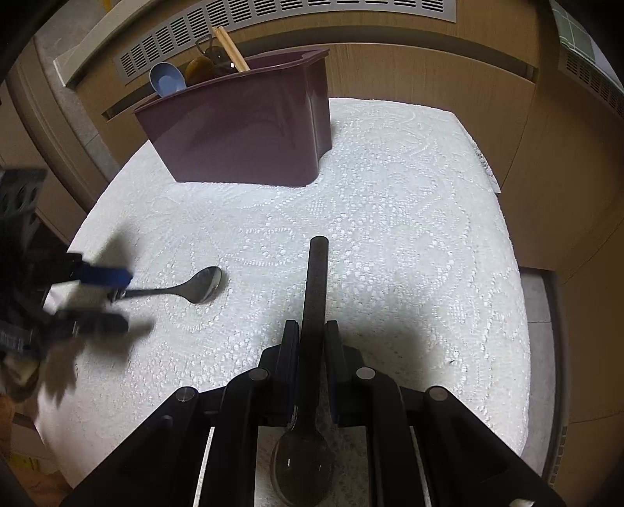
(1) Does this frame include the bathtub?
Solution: no
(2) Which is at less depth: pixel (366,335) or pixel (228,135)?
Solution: pixel (366,335)
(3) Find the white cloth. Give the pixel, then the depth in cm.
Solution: (390,203), 17.3 cm
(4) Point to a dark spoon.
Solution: (316,296)
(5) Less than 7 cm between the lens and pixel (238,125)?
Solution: no
